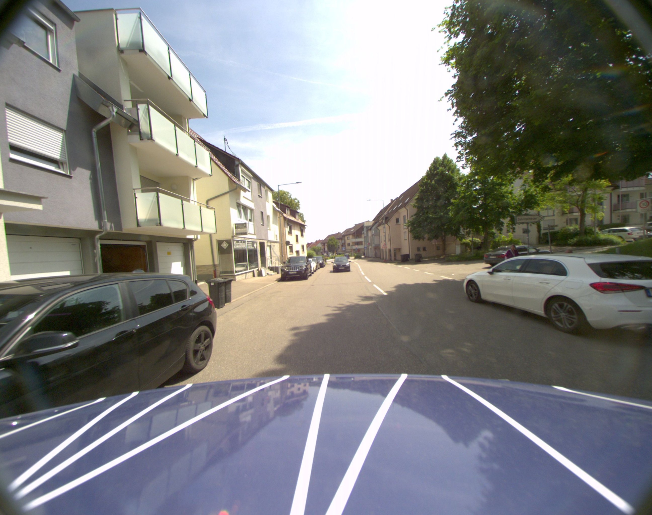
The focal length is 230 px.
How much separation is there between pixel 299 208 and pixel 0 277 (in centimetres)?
4735

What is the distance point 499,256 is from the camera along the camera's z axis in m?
16.3

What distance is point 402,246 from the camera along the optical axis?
40.6 m

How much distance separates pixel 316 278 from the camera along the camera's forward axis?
17787mm

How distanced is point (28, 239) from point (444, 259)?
107ft

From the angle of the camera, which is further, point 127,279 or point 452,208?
point 452,208

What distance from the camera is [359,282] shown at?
45.8 ft

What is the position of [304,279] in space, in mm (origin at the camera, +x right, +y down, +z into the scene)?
(-1809, 1498, 18147)

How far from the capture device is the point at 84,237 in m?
6.61

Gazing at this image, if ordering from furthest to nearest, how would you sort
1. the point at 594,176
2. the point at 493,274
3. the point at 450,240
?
1. the point at 450,240
2. the point at 594,176
3. the point at 493,274

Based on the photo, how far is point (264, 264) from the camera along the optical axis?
21.0 m

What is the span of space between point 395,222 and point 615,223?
28295mm

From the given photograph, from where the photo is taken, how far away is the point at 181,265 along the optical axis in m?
11.6

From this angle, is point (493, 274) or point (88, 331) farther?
point (493, 274)

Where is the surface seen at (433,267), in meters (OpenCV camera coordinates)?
(10.35, 0.69, 22.27)

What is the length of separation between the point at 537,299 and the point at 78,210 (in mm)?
11317

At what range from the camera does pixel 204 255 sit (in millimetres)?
14591

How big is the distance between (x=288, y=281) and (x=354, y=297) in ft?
27.8

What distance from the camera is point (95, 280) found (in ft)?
22.3

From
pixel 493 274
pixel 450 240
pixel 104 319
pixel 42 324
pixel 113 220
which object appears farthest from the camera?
pixel 450 240

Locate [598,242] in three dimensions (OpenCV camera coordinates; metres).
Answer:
(28.12, -1.88, 23.72)

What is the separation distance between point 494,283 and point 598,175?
29.0 ft
